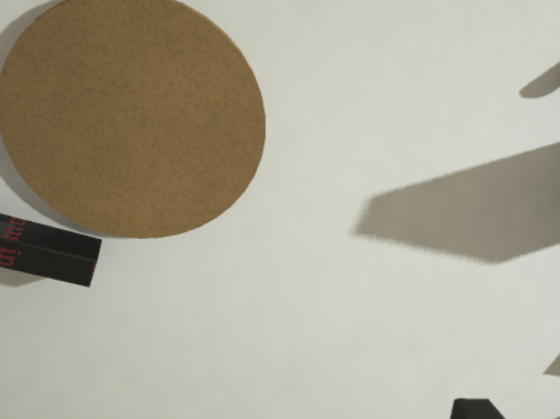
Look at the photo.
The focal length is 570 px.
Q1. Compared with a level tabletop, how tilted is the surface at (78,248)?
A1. About 90°.

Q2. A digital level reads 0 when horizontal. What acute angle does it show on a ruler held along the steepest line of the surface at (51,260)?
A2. About 0°.

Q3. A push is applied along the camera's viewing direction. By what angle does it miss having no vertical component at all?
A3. About 57°.

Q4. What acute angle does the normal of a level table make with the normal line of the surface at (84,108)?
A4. About 0°.

